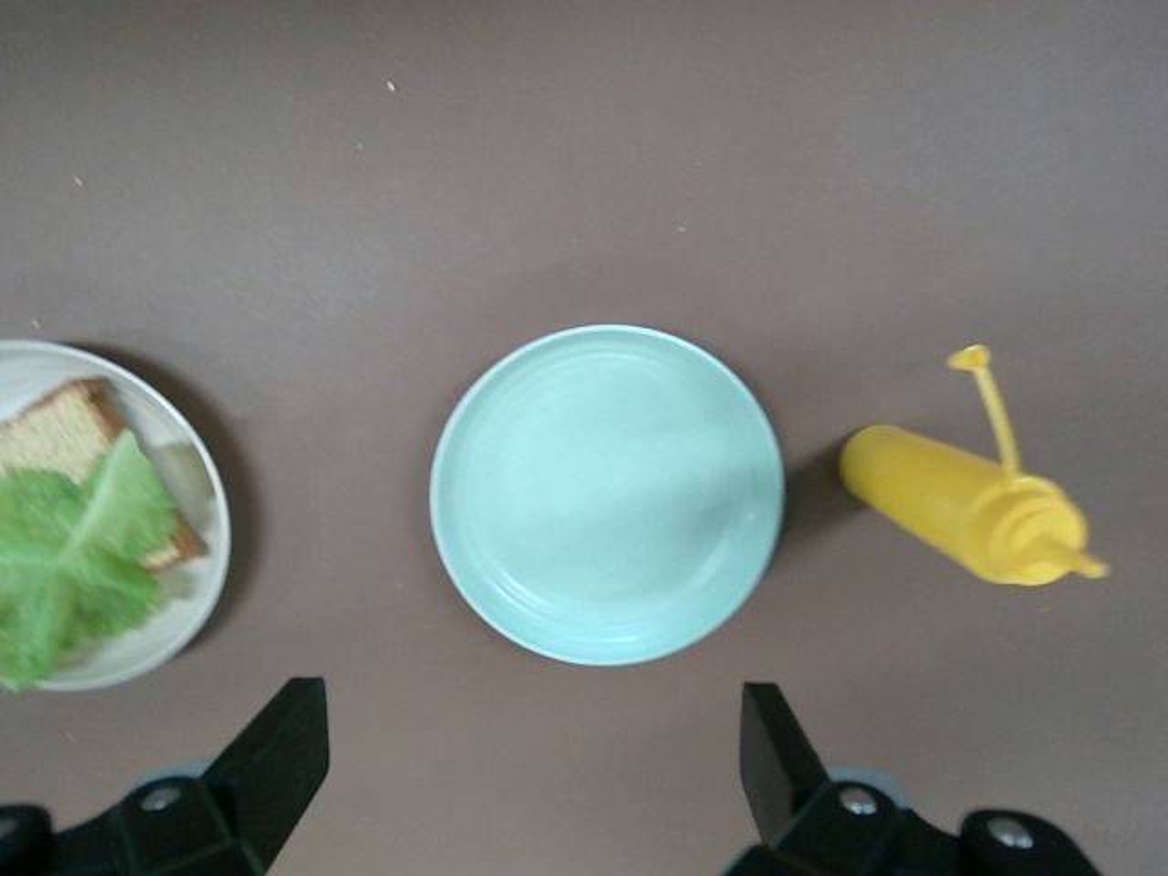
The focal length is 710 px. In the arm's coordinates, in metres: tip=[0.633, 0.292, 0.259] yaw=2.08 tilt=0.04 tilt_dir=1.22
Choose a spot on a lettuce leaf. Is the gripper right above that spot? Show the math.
Lettuce leaf: pixel (75, 542)
Spot straight below the gripper: (554, 479)
Gap right in the image ~ -0.252 m
Gap up in the image ~ -0.021 m
Image right, in the arm's axes = (cos(yaw), sin(yaw)) = (cos(2.08), sin(2.08)) = (-0.487, 0.873)
Image up, in the arm's axes = (-sin(yaw), cos(yaw)) = (-0.873, -0.487)
Move = gap right * image right + gap up * image up = -0.252 * (-0.487, 0.873) + (-0.021) * (-0.873, -0.487) = (0.141, -0.210) m
Goal = tip + move = (0.633, 0.292) + (0.141, -0.210) = (0.774, 0.082) m
Distance to move = sqrt(0.141**2 + (-0.210)**2) = 0.253 m
Lined up (within 0.02 m)? 0.253 >= 0.02, so no
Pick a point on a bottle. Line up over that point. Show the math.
Bottle: pixel (1004, 521)
Spot straight below the gripper: (554, 479)
Gap right in the image ~ 0.183 m
Gap up in the image ~ 0.006 m (as if seen from straight overhead; perspective puts the point's pixel below the landing spot)
Image right, in the arm's axes = (cos(yaw), sin(yaw)) = (cos(2.08), sin(2.08)) = (-0.487, 0.873)
Image up, in the arm's axes = (-sin(yaw), cos(yaw)) = (-0.873, -0.487)
Move = gap right * image right + gap up * image up = 0.183 * (-0.487, 0.873) + 0.006 * (-0.873, -0.487) = (-0.094, 0.157) m
Goal = tip + move = (0.633, 0.292) + (-0.094, 0.157) = (0.539, 0.449) m
Distance to move = sqrt((-0.094)**2 + 0.157**2) = 0.183 m
Lined up before the move (within 0.02 m)? 0.183 >= 0.02, so no
